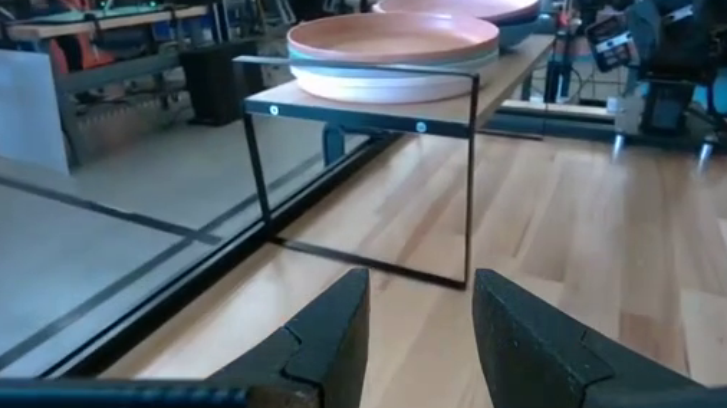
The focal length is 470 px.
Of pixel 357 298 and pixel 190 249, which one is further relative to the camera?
pixel 190 249

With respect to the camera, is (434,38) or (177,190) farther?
(177,190)

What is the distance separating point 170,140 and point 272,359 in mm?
3880

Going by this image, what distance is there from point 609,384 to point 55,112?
149.17 inches

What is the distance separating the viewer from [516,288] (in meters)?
0.092

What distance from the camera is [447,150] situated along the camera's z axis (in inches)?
26.74

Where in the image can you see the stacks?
[385, 53]

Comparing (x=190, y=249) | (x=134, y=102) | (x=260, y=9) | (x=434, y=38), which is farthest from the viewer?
(x=260, y=9)

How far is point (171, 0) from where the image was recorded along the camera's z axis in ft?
13.096

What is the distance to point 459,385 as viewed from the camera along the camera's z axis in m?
0.299

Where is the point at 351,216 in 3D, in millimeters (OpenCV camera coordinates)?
(-13, 14, 514)

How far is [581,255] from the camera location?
0.421 metres

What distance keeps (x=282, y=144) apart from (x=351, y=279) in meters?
3.420

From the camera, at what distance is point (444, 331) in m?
0.346

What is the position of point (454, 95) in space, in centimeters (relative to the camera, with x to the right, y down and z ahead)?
(6.9, -8.1, 34.7)

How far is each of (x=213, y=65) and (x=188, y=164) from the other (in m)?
0.948

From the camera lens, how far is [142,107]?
4345 millimetres

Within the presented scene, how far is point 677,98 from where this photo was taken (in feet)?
1.991

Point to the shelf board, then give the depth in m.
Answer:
(510, 69), 0.454 m
